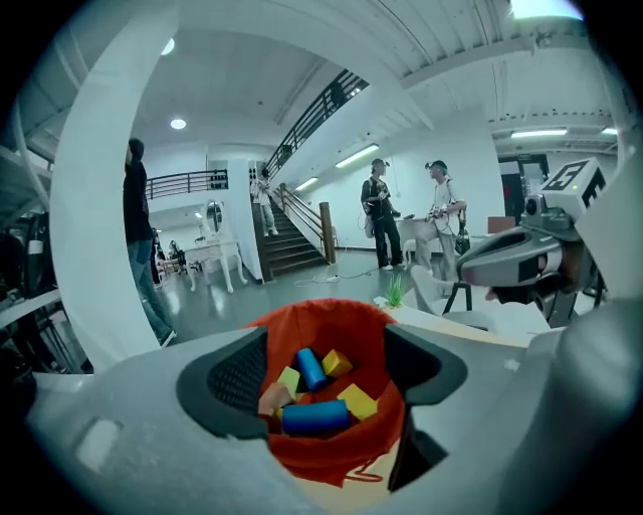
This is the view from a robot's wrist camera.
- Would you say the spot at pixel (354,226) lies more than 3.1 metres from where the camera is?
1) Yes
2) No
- 1
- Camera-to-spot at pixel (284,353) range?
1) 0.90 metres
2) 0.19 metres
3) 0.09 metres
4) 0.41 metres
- 2
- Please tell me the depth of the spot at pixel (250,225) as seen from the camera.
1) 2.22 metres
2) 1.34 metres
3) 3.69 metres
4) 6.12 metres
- 1
